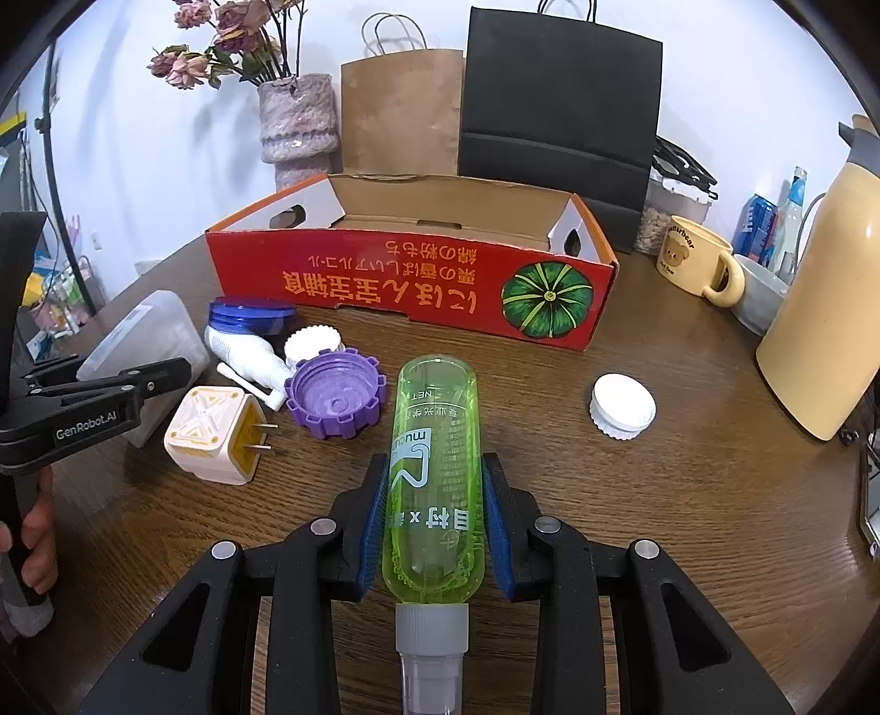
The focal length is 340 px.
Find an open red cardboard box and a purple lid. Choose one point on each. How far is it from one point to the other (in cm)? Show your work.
Open red cardboard box: at (407, 281), depth ≈ 21.8 cm
Purple lid: at (336, 399), depth ≈ 16.3 cm
Offset in the image plane ≈ 8.0 cm
Depth offset = 21.8 - 16.3 = 5.5 cm
Total distance = sqrt(offset in the image plane^2 + depth offset^2) = sqrt(8.0^2 + 5.5^2) = 9.7 cm
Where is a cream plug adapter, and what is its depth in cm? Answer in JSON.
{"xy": [212, 435], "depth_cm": 12.6}
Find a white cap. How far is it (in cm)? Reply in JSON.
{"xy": [623, 406], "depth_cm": 16.6}
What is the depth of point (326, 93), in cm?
36.7
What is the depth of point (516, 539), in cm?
7.2
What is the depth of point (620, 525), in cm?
13.2
